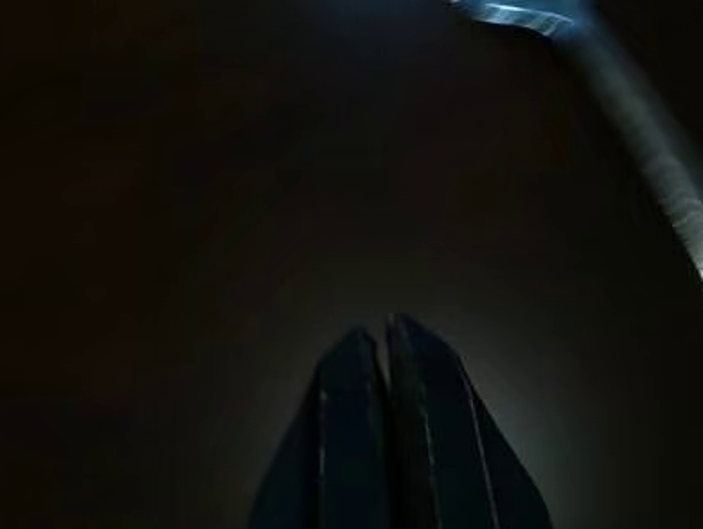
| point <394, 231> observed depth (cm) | 15 |
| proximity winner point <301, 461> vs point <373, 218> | point <301, 461> |
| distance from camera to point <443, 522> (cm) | 7 |
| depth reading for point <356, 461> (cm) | 8 |
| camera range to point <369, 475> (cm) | 8 |
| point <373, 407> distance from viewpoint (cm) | 7 |
